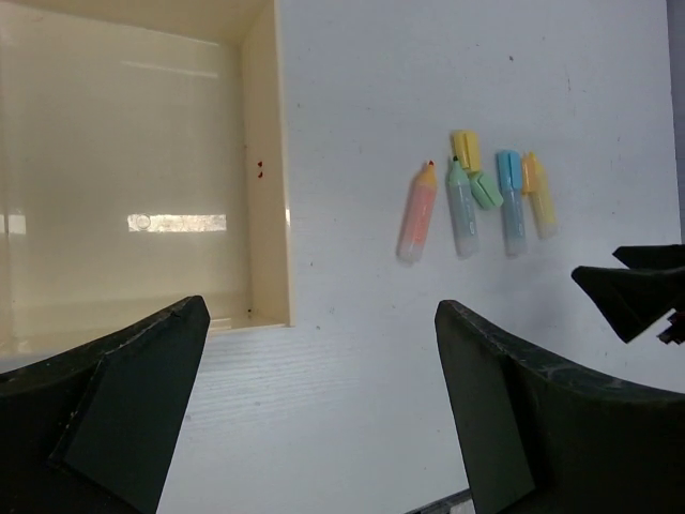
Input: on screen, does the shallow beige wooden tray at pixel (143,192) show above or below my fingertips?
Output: above
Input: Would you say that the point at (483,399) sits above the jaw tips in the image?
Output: no
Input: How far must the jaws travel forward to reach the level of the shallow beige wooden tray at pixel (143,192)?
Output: 147 millimeters
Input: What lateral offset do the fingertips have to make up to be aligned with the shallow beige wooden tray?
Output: left: 133 millimeters
